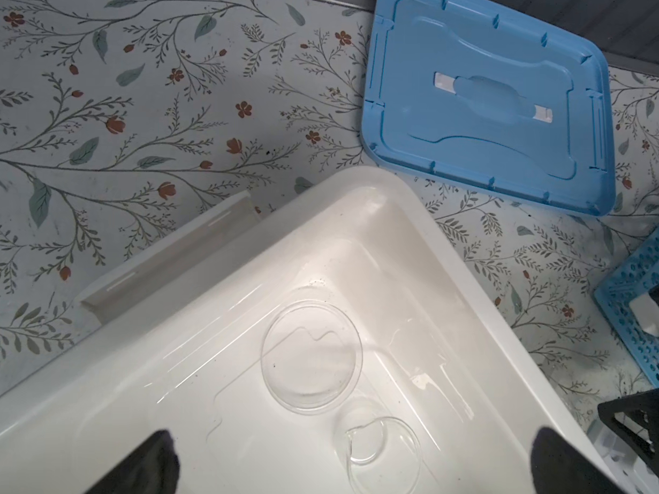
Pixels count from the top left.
**Question:** how far is the light-blue lid off the gripper centerline, left or right?
A) left 0.18 m
B) right 0.18 m
**Answer:** B

**Question:** Estimate the straight-line distance from the gripper tips to the big white bin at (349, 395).
A) 0.54 m
B) 0.25 m
**Answer:** B

**Question:** How far should I advance the hand so its fingertips are level with the light-blue lid?
A) 0.12 m
B) 0.22 m
C) 0.41 m
D) 0.77 m
**Answer:** C

**Question:** My camera shows the light-blue lid; should I move up or down in this frame to point straight at it?
A) down
B) up
**Answer:** B

